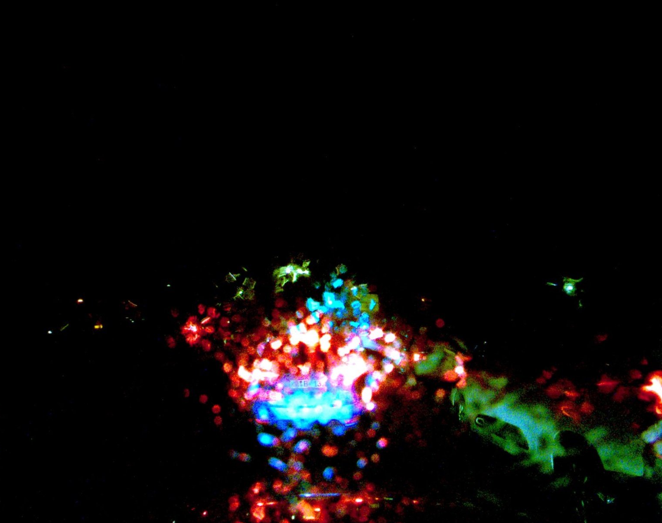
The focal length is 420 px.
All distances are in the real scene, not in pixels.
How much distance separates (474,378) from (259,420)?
2.88 metres

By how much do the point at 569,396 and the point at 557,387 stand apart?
189 mm

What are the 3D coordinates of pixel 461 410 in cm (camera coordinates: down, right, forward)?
(208, 188, 579)

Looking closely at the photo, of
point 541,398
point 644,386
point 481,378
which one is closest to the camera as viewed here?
point 644,386

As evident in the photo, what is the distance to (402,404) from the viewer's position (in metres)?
8.58

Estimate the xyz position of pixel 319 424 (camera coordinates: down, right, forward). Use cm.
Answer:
(206, -15, 518)

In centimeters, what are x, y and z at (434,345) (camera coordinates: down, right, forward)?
(208, 263, 1050)

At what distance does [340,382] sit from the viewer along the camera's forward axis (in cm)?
539

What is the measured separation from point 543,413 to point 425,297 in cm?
4510

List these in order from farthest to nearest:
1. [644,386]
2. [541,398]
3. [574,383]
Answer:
[541,398]
[574,383]
[644,386]

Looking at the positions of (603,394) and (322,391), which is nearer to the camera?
(603,394)

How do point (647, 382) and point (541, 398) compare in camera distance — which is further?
point (541, 398)

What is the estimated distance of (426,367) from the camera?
1042cm

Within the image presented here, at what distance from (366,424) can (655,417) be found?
11.2ft

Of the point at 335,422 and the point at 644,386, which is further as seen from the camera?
the point at 335,422

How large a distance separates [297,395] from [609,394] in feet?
11.8

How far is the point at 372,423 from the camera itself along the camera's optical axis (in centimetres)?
526

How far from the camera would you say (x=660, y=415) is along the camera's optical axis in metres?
2.43

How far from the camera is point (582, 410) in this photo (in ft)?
9.82

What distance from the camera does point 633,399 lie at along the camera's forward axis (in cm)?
254

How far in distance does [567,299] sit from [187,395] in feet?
31.7

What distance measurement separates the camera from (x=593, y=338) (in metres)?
3.03

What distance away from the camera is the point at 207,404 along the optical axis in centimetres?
904
